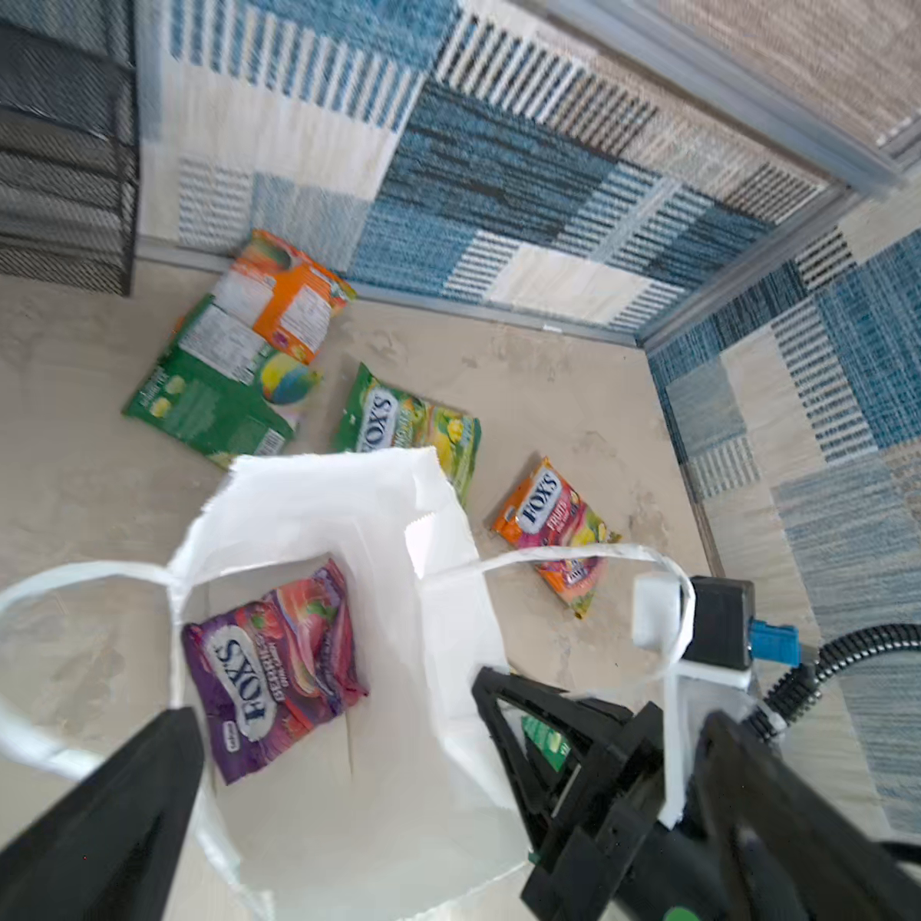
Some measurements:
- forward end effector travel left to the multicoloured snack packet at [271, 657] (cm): 25.6
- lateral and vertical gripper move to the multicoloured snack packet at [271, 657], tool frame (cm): 14.3 left, then 25.8 down
